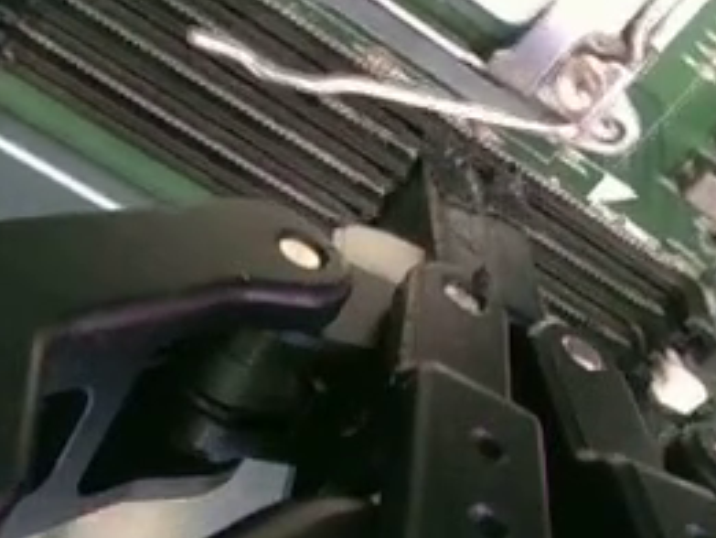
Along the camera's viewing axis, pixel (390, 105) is 19.6 cm out.
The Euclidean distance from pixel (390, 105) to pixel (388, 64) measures 0.7 cm.
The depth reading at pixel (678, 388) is 20.7 cm.
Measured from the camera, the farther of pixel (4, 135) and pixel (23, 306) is pixel (4, 135).
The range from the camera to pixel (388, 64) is 19.4 cm.
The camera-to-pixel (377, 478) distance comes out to 9.1 cm.
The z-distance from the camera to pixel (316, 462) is 11.1 cm.
